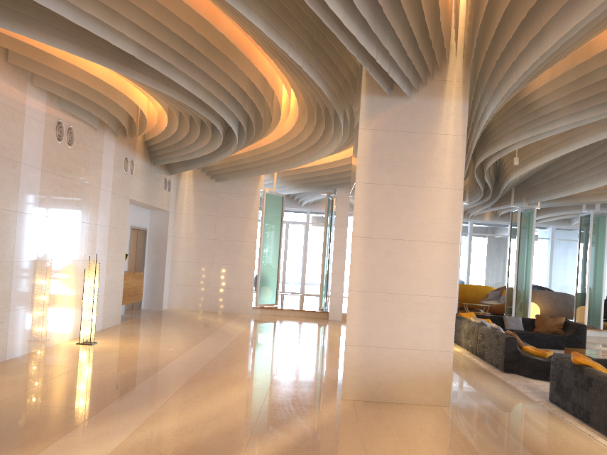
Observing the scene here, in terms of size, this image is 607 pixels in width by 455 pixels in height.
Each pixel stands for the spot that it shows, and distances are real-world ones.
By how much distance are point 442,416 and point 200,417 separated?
8.38 ft

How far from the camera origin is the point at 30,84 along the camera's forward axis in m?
8.59

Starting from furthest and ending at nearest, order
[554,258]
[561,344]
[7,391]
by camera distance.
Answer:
[554,258]
[561,344]
[7,391]

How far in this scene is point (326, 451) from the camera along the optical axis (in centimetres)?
515

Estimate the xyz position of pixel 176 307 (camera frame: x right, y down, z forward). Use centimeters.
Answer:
(-344, 218, 1712)

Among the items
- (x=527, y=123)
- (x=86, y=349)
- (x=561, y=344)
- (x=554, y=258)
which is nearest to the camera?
(x=527, y=123)

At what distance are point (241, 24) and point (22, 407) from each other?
4.23 metres

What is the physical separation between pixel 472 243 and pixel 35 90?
18.9 metres

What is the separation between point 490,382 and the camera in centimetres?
880

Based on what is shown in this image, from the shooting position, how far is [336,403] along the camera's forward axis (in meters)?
6.93

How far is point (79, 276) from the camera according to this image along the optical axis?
1069cm

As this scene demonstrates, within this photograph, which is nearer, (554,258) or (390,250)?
(390,250)

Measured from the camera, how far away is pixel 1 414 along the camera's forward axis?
5.72m

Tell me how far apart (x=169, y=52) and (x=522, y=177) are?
32.9 ft

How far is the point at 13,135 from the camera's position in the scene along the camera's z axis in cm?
818

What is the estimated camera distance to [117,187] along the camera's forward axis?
12374 millimetres

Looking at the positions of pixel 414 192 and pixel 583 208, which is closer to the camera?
pixel 414 192

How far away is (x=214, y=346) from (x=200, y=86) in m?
4.68

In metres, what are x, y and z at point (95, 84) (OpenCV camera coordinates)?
(-3.01, -2.07, 9.28)

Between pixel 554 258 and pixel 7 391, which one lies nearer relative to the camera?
pixel 7 391

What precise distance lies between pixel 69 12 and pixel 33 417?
11.7 feet

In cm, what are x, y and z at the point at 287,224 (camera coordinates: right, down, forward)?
(-60, -11, 2455)

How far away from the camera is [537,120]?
8.49 meters
